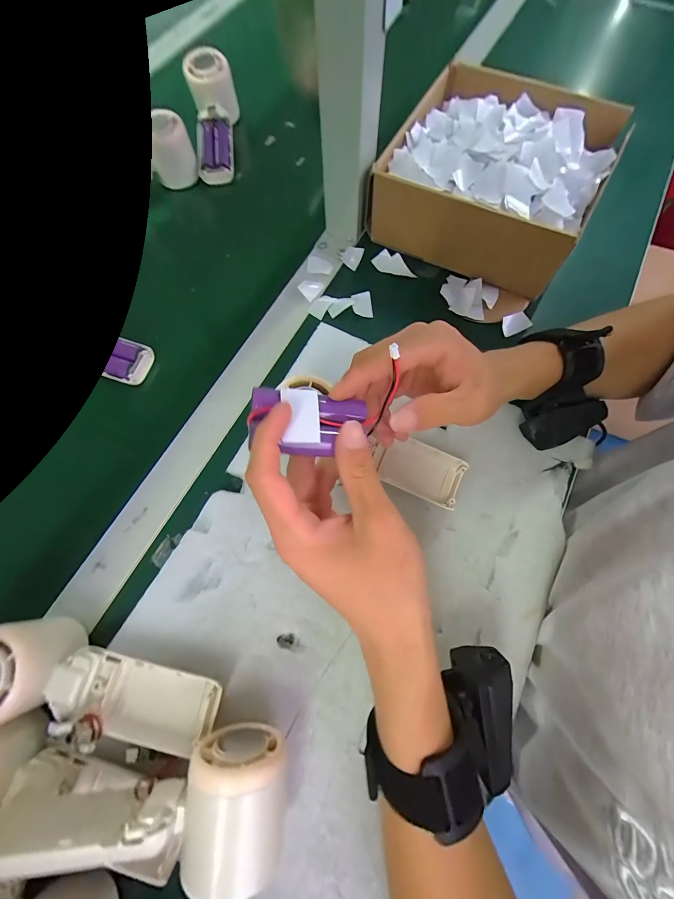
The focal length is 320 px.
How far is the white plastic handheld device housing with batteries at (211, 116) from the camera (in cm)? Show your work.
Endpoints: (204, 46), (225, 185)
Physical size: about 18.6 cm
Size in pixels = sqrt((225 - 204)^2 + (185 - 46)^2) = 141 px
Depth = focal length * physical size / size in pixels = 320 * 18.6 / 141 = 42.2 cm
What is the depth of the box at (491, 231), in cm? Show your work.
Endpoints: (378, 157), (580, 233)
Physical size: about 23.9 cm
Size in pixels = sqrt((580 - 378)^2 + (233 - 157)^2) = 216 px
Depth = focal length * physical size / size in pixels = 320 * 23.9 / 216 = 35.4 cm
